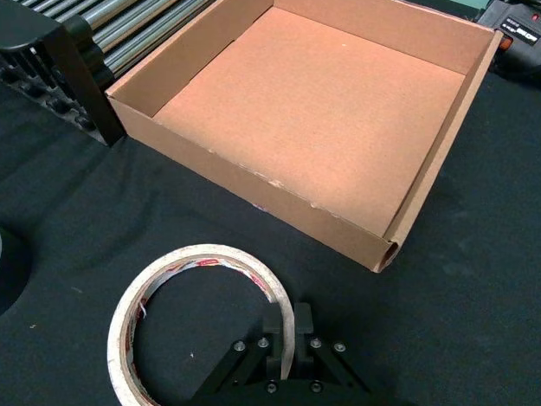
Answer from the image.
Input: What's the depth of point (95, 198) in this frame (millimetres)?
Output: 224 mm
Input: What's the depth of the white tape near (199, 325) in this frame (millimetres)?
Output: 181 mm
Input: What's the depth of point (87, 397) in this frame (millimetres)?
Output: 165 mm
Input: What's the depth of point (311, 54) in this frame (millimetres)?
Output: 293 mm
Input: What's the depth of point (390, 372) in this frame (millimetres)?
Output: 167 mm
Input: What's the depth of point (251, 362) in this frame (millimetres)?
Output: 142 mm
